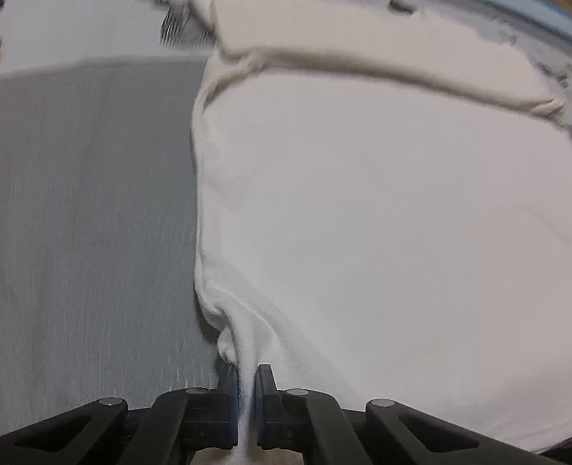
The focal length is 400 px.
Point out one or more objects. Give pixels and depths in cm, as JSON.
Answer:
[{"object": "white cotton garment", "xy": [390, 220], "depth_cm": 24.8}]

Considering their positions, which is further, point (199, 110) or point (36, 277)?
point (199, 110)

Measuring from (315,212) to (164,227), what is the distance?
91 mm

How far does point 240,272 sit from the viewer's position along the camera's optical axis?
8.14 inches

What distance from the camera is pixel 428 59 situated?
15.19 inches

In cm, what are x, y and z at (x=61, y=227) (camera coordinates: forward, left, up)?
(21.2, 13.5, 0.6)

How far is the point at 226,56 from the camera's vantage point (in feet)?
1.074

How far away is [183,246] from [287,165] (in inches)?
3.53

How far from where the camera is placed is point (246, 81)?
0.318 metres

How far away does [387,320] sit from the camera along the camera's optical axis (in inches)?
8.22

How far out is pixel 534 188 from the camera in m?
0.310

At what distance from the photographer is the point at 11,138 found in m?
0.245

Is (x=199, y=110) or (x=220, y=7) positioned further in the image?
(x=220, y=7)

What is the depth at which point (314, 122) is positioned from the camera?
300mm

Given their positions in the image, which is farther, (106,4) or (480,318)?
(106,4)

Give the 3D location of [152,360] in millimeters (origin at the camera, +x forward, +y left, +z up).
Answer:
(179, 65, -62)

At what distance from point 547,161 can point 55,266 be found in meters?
0.449

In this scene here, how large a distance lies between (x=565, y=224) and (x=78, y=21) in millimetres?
536
